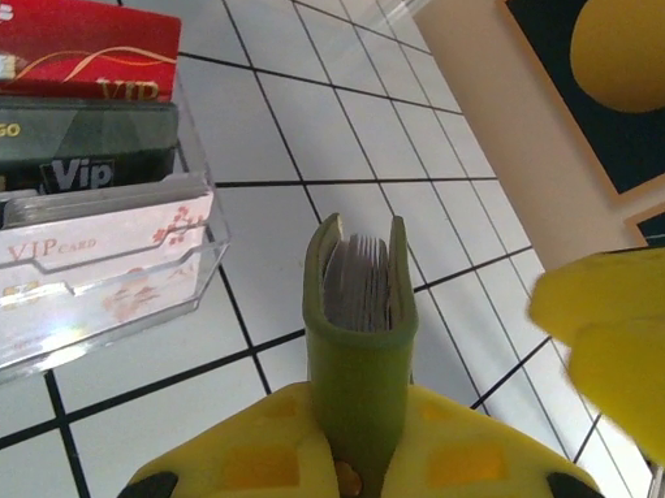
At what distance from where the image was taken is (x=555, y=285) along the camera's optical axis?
16.1cm

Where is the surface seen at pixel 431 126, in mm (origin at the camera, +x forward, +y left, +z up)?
(593, -115, 142)

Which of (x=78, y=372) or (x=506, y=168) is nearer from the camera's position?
(x=78, y=372)

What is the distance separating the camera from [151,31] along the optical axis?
213mm

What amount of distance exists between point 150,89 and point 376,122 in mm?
306

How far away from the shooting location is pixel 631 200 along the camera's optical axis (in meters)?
0.639

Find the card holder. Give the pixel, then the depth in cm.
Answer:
(358, 358), 6.6 cm

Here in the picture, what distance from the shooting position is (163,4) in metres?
0.345

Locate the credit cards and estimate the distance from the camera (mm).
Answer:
[100, 260], 196 mm

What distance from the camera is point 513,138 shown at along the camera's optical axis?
714mm

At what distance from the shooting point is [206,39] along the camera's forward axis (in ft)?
1.190

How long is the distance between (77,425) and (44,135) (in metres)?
0.111

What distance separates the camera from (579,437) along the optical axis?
513 millimetres

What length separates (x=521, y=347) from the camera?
1.664 ft

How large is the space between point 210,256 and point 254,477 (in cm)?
19.5

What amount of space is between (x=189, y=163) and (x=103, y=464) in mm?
165

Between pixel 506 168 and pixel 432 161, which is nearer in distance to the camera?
pixel 432 161

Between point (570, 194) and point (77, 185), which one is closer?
point (77, 185)

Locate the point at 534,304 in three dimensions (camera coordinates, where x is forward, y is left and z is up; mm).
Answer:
(165, -65, -18)
